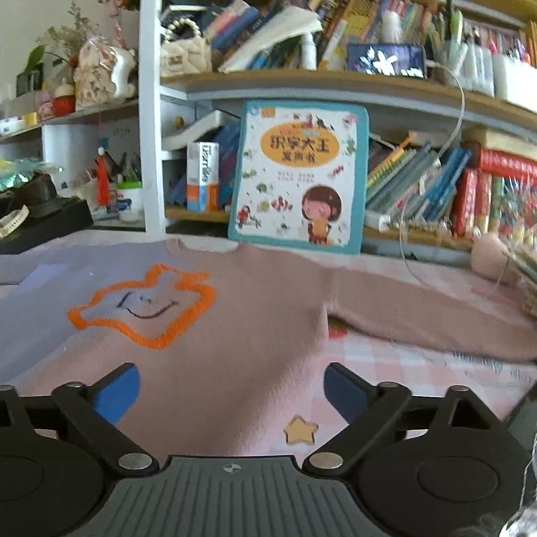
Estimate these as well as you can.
Operator: How wide do my fingers need to spread to hold the box at (203, 155), in cm? Just the number.
Robot: 6.6
Operator: Next, the distance between the picture book at (299, 193) and the box at (203, 155). Give it in cm. Just the number.
Robot: 20.7
Operator: In this picture, how far from the camera is the box at (203, 155), in cm? Just the number.
Robot: 60.5
